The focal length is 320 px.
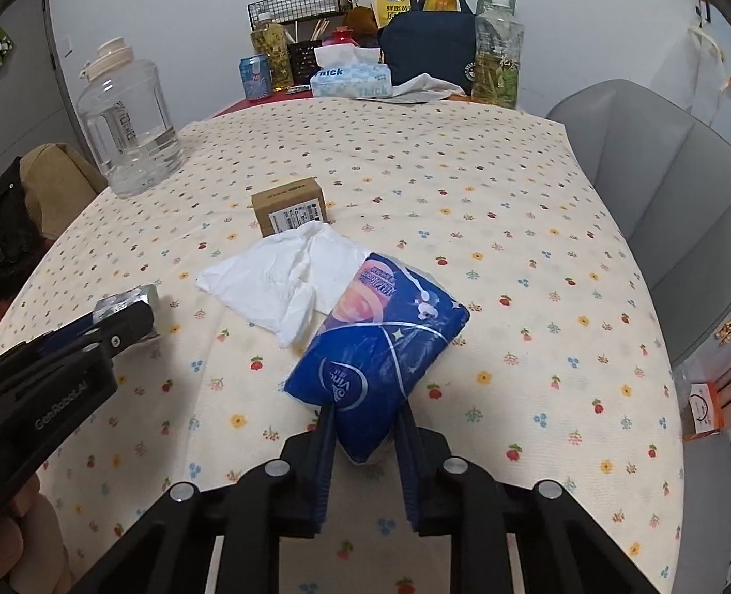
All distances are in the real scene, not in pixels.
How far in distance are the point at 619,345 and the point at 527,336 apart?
0.07 meters

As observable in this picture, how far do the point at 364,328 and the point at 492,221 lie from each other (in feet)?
0.52

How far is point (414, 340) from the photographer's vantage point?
0.11m

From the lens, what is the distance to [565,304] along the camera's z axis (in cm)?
16.7

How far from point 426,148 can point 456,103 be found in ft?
0.69

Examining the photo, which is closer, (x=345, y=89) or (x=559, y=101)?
(x=345, y=89)

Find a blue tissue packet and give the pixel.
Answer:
(380, 349)

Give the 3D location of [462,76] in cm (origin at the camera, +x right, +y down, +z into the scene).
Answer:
(18.9, -44.1, 49.5)

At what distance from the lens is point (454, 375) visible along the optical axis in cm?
14.3

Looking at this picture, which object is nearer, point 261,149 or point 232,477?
point 232,477

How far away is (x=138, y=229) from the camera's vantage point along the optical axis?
0.26 m

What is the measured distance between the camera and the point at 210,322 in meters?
0.17

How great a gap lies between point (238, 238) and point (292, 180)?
0.09 metres

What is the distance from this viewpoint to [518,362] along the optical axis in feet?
0.47

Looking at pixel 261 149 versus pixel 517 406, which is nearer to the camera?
pixel 517 406

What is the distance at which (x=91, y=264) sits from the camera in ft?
0.76

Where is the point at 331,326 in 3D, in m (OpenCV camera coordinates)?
(-0.014, 0.012, 0.127)

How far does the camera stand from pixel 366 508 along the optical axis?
4.12 inches
